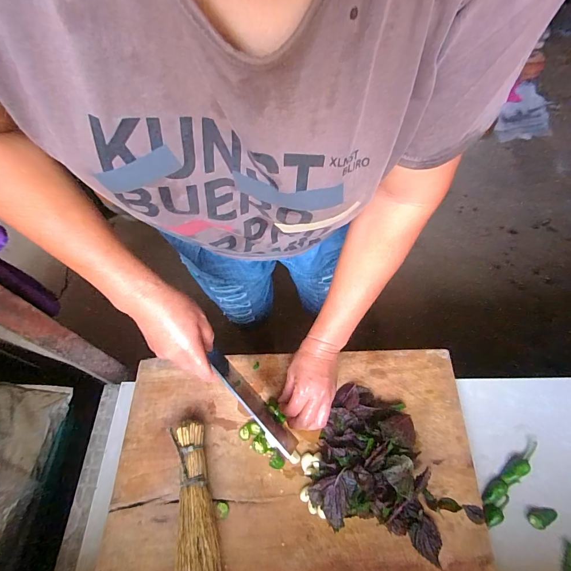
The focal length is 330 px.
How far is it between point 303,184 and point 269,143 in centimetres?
3.9

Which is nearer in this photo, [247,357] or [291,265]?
[247,357]

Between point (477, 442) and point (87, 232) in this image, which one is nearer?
point (87, 232)

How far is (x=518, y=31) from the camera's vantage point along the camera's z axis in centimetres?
21.1

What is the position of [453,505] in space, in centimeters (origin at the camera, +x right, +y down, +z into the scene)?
(22.5, 29.6, 40.3)

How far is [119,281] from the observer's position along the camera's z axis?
1.183 feet

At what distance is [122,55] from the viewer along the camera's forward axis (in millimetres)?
199

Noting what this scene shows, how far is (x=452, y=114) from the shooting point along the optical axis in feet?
0.847

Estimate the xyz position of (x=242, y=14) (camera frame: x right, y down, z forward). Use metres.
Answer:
(-0.023, -0.146, 0.197)

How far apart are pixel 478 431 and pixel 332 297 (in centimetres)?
33.4

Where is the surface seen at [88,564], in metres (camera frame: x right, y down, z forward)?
(-0.272, 0.389, 0.417)

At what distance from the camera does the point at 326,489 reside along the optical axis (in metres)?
0.402

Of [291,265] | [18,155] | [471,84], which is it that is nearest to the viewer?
[471,84]

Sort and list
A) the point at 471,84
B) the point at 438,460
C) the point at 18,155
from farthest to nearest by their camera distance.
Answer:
the point at 438,460, the point at 18,155, the point at 471,84

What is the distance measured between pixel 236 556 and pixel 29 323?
43.2 centimetres

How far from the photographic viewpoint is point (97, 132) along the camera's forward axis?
0.225 m

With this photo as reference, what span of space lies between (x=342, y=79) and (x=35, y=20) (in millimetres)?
164

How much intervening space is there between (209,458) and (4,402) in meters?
0.518

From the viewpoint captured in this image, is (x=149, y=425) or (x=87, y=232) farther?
(x=149, y=425)

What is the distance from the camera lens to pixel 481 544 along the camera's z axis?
0.375 meters

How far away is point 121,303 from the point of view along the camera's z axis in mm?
376

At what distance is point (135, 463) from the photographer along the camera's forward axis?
46.5cm

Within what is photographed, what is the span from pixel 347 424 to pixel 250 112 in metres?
0.403
